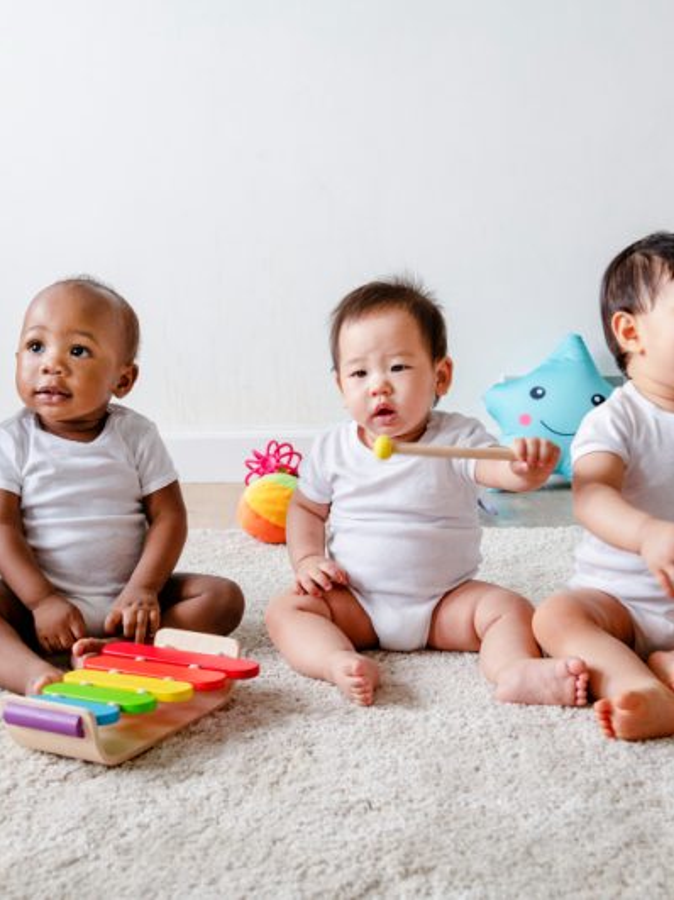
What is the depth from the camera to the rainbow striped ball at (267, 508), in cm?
199.3
